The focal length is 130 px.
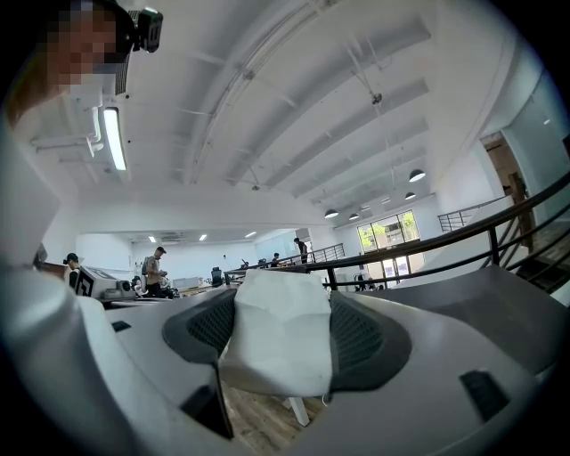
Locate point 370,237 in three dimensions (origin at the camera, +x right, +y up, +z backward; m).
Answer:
(4.616, -0.522, -6.545)

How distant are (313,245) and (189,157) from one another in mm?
5721

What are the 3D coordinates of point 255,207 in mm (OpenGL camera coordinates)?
(-1035, 714, -4583)

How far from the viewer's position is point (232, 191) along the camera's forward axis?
4.116 meters

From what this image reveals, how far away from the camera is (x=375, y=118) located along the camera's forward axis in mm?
2370

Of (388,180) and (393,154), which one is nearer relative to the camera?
(393,154)

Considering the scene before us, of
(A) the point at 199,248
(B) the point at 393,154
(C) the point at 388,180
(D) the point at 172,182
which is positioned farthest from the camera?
(A) the point at 199,248

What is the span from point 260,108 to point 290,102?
57.6 centimetres

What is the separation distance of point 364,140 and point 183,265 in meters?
9.317

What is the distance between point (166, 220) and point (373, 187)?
27.003 feet

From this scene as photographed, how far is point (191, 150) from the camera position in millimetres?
2183

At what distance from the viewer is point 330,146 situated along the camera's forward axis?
10.803 ft

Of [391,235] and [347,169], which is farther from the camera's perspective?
[391,235]

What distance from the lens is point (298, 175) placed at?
187.24 inches

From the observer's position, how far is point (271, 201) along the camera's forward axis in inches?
201.47

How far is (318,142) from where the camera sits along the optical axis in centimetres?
336.5

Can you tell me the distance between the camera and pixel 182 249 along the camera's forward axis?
240.22 inches

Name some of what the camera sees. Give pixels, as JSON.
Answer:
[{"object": "tissue", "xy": [278, 348]}]
